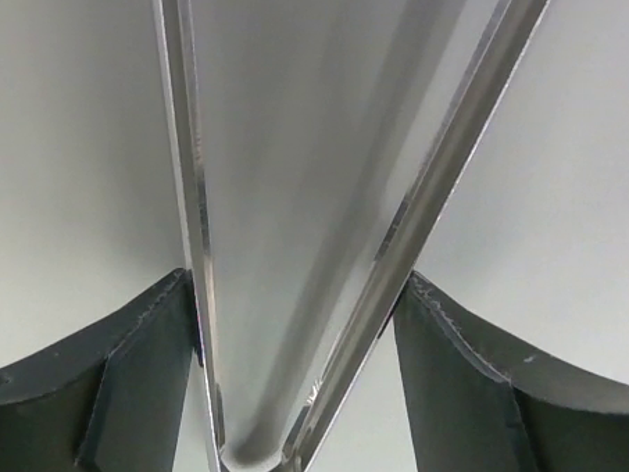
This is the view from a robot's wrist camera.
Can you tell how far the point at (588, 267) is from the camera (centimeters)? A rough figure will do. 16 centimeters
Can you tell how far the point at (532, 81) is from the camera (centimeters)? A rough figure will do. 13 centimeters
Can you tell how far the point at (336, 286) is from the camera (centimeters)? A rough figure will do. 16 centimeters
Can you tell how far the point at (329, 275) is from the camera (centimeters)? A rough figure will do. 15 centimeters
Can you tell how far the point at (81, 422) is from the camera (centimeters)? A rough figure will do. 7 centimeters
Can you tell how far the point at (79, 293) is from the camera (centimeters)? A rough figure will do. 16 centimeters
